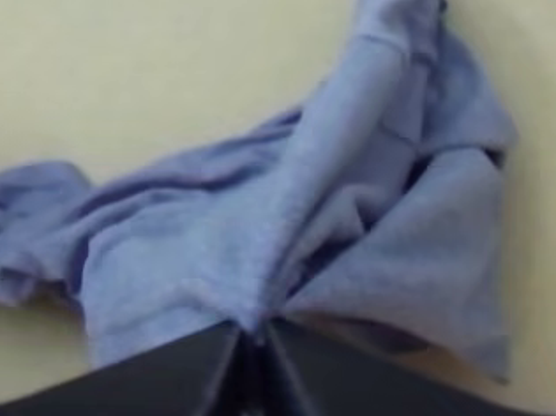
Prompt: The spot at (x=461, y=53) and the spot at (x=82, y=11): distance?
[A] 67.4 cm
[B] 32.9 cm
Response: B

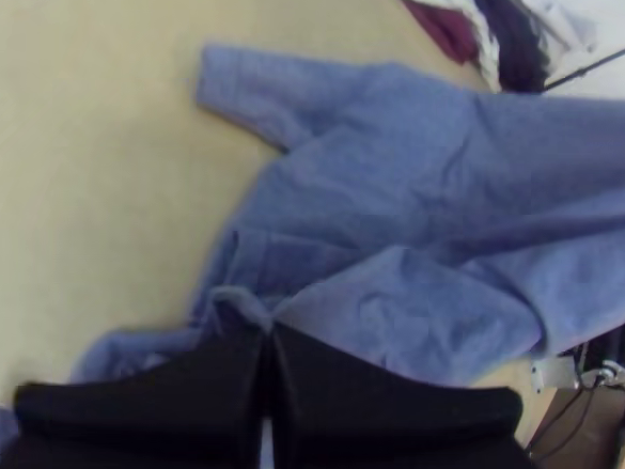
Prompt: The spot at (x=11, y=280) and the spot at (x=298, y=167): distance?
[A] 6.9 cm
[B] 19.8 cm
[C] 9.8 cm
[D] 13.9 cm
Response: B

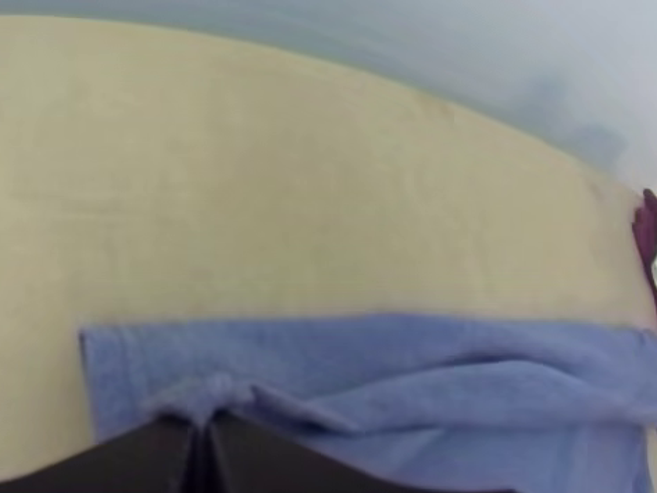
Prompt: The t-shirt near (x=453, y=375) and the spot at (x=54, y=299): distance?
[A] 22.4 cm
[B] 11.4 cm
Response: A

